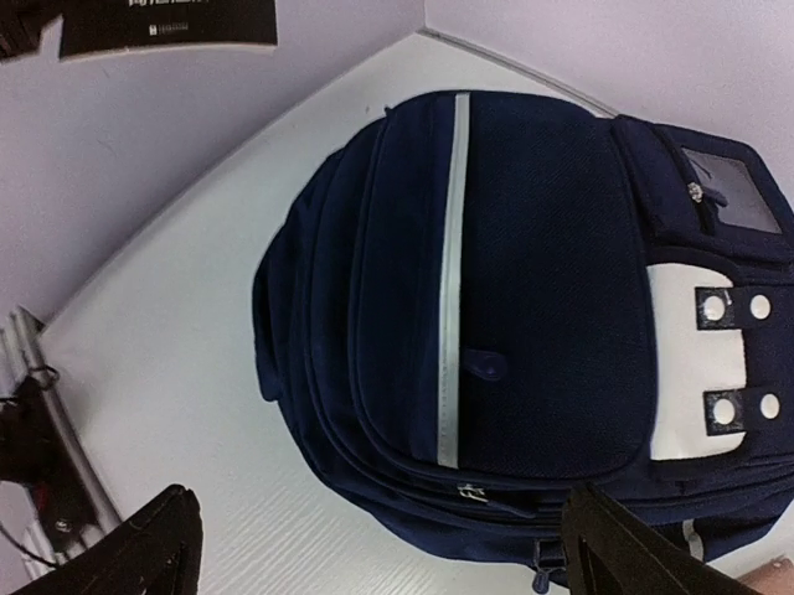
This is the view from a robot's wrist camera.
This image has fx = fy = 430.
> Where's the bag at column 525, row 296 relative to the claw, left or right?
Easy: right.
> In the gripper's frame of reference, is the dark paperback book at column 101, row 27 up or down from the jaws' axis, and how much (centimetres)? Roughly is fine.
The up/down offset of the dark paperback book at column 101, row 27 from the tool axis, in the tool frame, is 14cm up.
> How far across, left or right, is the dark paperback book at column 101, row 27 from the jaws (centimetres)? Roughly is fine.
Roughly 14cm left for the dark paperback book at column 101, row 27.
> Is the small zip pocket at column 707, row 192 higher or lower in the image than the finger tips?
The small zip pocket at column 707, row 192 is higher in the image.
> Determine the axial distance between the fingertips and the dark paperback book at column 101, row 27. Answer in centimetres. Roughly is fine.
About 13cm along the axis.
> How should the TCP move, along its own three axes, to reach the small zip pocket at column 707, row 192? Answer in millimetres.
The TCP reaches the small zip pocket at column 707, row 192 after a tool-frame translation of 217mm right, 50mm up and 177mm forward.
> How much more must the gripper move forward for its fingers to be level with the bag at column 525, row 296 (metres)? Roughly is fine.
I'd say 0.12m.
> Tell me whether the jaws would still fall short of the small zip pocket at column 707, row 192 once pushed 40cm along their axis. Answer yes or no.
no
